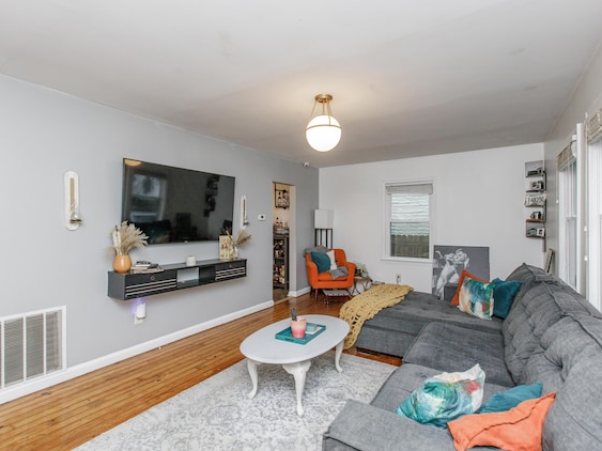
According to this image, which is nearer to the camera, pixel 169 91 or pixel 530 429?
pixel 530 429

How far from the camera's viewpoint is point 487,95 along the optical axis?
2896 millimetres

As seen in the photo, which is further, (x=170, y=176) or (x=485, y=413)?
(x=170, y=176)

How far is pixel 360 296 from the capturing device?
3.74 meters

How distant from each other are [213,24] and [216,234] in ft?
9.05

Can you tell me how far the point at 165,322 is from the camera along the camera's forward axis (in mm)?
3603

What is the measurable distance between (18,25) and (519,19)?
280 cm

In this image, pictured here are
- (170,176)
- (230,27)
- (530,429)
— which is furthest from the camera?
(170,176)

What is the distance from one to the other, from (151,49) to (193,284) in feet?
7.73

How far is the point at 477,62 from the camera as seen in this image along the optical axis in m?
2.30

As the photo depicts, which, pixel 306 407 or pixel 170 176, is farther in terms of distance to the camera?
pixel 170 176

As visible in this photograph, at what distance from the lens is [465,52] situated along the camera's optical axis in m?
2.17

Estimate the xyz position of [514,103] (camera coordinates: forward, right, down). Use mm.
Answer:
(3095, 1993, -1143)

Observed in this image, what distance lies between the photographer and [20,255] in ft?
8.22

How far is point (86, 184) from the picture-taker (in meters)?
2.90

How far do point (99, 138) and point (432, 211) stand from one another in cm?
480

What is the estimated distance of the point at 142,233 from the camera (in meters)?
3.27

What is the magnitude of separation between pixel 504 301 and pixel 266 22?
9.79 feet

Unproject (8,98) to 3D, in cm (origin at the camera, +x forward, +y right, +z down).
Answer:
(242, -225, -97)

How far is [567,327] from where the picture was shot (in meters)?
1.59

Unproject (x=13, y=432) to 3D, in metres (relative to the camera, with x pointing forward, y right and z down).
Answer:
(2.05, -1.86, 1.34)

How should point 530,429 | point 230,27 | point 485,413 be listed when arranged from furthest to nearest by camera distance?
1. point 230,27
2. point 485,413
3. point 530,429

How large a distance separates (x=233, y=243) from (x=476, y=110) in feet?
10.5
